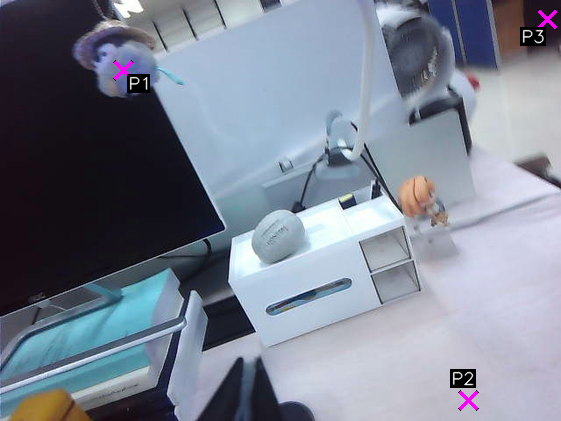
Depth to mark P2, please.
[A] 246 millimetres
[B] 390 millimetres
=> B
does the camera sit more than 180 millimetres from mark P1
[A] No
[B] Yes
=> B
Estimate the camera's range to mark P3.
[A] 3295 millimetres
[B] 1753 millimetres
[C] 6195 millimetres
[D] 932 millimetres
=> A
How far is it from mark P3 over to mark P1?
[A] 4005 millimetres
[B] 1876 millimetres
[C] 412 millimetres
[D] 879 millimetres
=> A
